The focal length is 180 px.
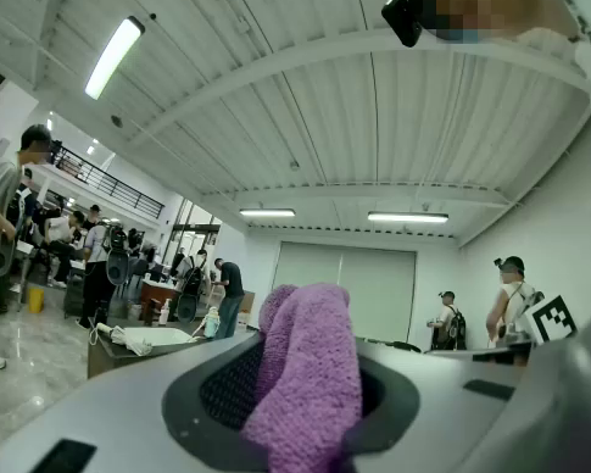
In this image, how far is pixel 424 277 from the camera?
3.673 meters

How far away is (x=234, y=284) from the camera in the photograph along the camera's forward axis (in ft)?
9.668

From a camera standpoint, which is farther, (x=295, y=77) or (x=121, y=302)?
(x=121, y=302)

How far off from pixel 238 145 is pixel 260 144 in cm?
32.3

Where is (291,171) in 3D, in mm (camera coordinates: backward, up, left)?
(-2643, 964, 46)

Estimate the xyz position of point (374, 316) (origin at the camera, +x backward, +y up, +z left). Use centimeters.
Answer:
(-383.4, -179.0, -181.6)

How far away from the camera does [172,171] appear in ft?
9.907

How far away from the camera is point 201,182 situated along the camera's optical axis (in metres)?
3.347

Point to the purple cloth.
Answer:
[308, 402]

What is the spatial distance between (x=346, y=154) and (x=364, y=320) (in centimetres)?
350.9

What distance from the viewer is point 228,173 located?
2925 mm

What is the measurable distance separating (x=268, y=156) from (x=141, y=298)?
324.2 centimetres

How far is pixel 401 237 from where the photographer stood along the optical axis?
4077mm

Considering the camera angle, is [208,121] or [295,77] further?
[208,121]

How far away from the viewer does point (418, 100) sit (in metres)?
1.255

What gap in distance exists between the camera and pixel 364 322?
3854mm

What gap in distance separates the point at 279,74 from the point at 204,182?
2655 mm

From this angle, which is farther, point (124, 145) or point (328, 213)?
point (328, 213)
